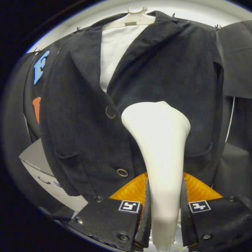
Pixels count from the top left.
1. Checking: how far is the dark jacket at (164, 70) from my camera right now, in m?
0.16 metres
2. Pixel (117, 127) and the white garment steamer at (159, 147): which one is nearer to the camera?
the white garment steamer at (159, 147)
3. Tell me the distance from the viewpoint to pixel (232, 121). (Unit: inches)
19 inches
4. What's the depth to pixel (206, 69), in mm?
139 millimetres
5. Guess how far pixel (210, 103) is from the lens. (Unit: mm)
147 millimetres
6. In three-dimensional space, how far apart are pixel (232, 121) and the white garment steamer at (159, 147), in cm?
75 centimetres
